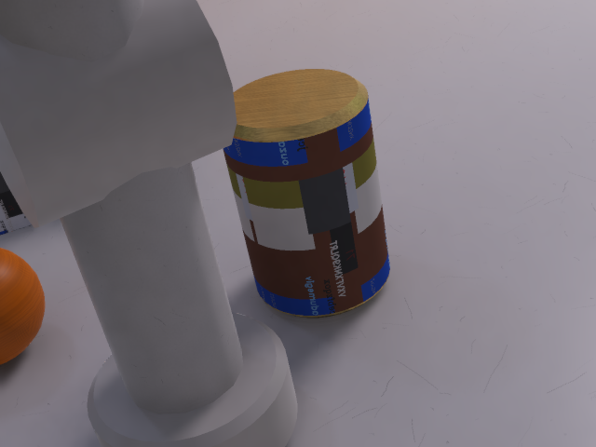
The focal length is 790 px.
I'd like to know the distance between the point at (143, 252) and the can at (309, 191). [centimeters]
10.8 cm.
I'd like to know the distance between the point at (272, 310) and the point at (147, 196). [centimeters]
16.7 cm.
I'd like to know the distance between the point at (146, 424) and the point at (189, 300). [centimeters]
5.9 cm.
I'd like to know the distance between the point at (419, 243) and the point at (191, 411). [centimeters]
18.5 cm.
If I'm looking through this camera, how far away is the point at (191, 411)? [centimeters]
31.9 cm.
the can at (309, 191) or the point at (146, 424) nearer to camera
The point at (146, 424).
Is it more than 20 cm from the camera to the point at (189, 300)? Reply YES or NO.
YES.
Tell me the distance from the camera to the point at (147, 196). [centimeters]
26.9 cm.
